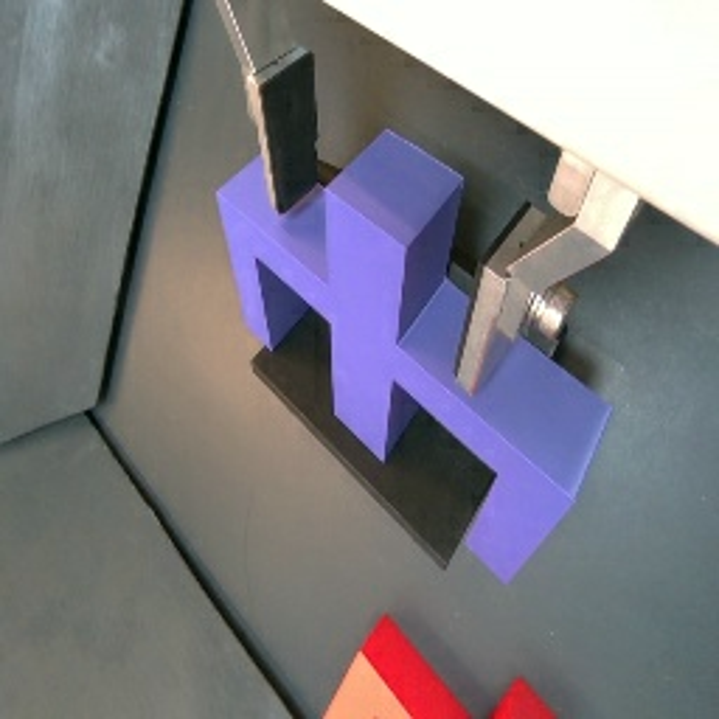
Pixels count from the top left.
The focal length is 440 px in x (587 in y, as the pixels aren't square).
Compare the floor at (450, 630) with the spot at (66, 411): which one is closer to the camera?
floor at (450, 630)
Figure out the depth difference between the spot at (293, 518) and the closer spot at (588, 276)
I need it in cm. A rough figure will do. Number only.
9
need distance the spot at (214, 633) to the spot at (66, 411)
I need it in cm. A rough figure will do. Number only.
18
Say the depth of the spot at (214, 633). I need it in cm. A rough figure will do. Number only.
29
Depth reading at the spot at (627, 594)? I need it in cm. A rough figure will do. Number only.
18
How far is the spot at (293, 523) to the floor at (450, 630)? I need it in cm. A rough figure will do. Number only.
10
